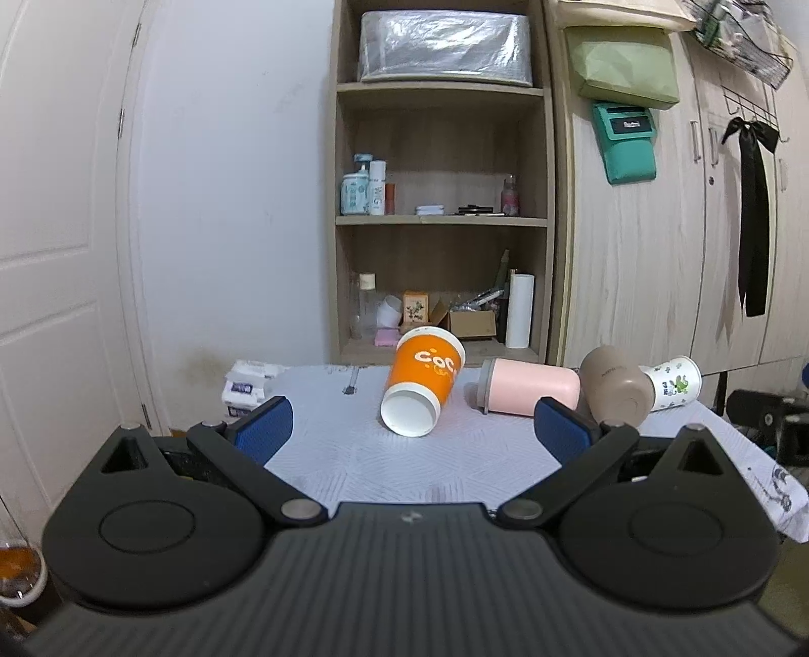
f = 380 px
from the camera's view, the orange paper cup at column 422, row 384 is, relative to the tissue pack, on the right.
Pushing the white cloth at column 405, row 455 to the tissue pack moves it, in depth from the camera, farther
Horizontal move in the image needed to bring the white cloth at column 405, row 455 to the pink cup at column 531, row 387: right.
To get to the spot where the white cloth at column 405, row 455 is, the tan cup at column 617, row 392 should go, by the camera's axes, 21.9 centimetres left, 5.2 centimetres down and 0.3 centimetres back.
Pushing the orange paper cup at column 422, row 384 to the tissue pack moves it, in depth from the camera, farther
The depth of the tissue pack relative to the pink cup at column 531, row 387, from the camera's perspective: farther.
